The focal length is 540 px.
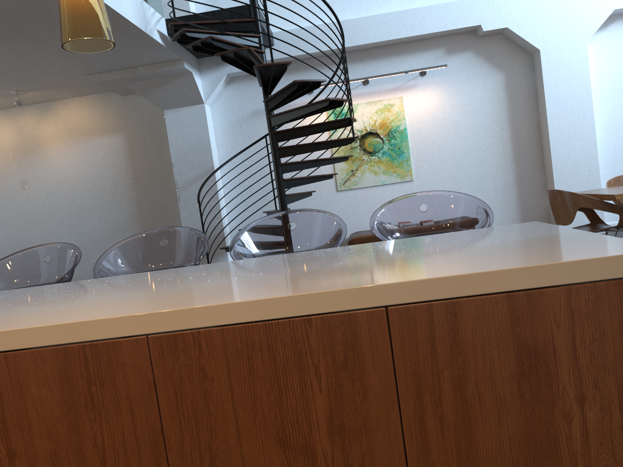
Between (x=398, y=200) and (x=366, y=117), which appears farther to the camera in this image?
(x=366, y=117)

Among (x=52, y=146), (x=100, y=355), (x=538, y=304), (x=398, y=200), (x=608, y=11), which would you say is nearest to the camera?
(x=538, y=304)

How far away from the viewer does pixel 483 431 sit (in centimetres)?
121

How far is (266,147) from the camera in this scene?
7881 mm

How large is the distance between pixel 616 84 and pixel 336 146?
4099 mm

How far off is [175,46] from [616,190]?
5.10 meters

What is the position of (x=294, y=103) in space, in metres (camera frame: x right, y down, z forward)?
(-0.24, -1.88, 7.79)

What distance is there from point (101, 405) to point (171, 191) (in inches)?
277

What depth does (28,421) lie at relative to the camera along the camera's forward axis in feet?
4.29

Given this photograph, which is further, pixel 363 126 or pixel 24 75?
pixel 363 126

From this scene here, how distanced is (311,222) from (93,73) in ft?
18.1

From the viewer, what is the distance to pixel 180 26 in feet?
19.8

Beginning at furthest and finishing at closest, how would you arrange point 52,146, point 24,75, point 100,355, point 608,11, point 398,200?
point 52,146
point 608,11
point 24,75
point 398,200
point 100,355

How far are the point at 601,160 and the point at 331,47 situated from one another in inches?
160

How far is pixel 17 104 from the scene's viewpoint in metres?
7.24

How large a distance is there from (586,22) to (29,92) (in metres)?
7.52

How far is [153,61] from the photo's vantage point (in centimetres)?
677

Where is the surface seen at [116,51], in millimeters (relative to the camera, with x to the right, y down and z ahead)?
(-2230, -2077, 6171)

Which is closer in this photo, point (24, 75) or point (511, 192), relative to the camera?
point (24, 75)

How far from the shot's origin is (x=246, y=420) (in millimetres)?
1261

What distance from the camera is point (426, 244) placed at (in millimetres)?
1790

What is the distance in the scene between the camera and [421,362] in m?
1.21

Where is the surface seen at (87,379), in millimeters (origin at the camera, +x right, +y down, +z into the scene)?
(-533, 349, 1286)
